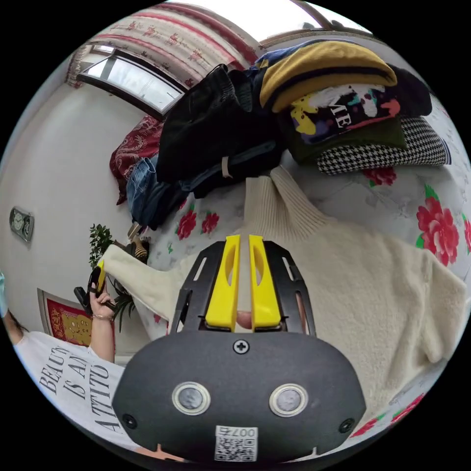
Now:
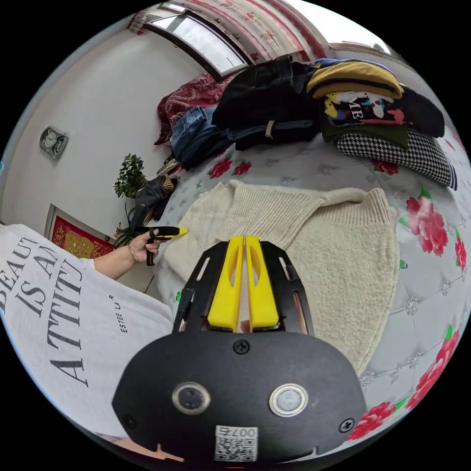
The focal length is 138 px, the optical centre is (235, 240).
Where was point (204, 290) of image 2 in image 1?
on the gripper
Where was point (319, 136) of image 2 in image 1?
[286, 156]
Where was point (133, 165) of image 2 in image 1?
[101, 235]
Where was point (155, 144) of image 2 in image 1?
[118, 204]
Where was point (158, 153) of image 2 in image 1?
[123, 212]
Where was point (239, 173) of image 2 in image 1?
[208, 230]
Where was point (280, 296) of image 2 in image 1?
on the gripper
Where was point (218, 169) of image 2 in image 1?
[185, 226]
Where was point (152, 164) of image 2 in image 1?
[121, 225]
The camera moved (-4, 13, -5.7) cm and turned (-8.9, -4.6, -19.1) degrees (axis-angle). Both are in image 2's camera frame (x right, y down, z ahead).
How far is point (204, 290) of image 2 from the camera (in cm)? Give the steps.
Match in image 1: it moves with the camera, so can't triangulate
Estimated depth ~ 7.3 cm
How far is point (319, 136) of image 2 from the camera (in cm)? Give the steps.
Match in image 1: (286, 156)
Lens distortion: too large to triangulate
Estimated depth ~ 32.6 cm
